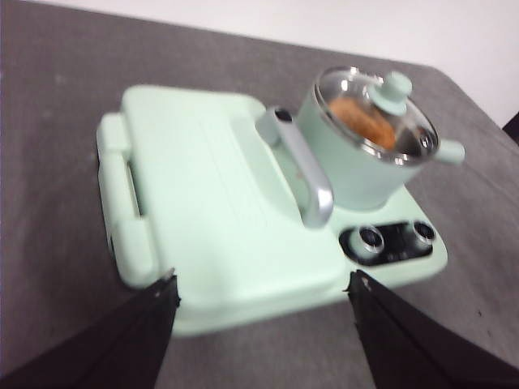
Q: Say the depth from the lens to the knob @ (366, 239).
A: approximately 38.2 cm
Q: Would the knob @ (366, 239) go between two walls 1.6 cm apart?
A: no
